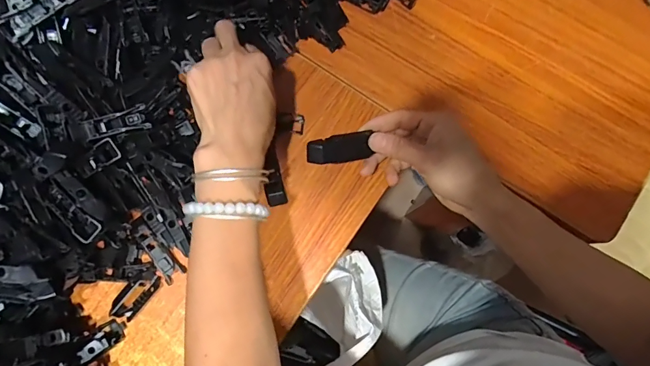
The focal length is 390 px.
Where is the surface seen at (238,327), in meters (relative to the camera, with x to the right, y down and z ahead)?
(-0.054, 0.091, 0.246)

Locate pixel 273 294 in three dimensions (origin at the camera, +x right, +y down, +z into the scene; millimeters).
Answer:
(-48, 104, 366)

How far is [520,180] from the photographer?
0.380 meters

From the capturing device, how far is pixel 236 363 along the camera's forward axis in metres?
0.235

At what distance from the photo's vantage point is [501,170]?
1.265 ft

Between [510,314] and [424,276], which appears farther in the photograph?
[424,276]

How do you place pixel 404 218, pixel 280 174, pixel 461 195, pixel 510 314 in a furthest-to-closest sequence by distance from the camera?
1. pixel 404 218
2. pixel 510 314
3. pixel 280 174
4. pixel 461 195

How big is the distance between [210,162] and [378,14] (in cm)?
24.7

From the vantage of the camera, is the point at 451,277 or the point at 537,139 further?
the point at 451,277

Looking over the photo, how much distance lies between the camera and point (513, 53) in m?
0.405

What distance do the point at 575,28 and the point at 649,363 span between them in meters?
0.321

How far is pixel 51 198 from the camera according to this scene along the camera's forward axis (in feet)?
1.069

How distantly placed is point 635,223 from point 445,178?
71.5 centimetres

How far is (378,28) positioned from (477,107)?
131mm

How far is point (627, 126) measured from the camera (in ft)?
1.272

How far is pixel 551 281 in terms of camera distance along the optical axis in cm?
34.6

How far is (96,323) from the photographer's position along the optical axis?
364 millimetres

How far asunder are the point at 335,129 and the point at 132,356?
0.284m

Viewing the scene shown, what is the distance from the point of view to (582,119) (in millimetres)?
393

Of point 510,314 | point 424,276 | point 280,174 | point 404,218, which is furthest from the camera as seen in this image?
point 404,218

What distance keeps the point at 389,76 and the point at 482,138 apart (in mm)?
112

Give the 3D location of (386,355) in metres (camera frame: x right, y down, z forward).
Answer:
(0.078, 0.219, 0.500)

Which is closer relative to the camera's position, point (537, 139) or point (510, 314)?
point (537, 139)
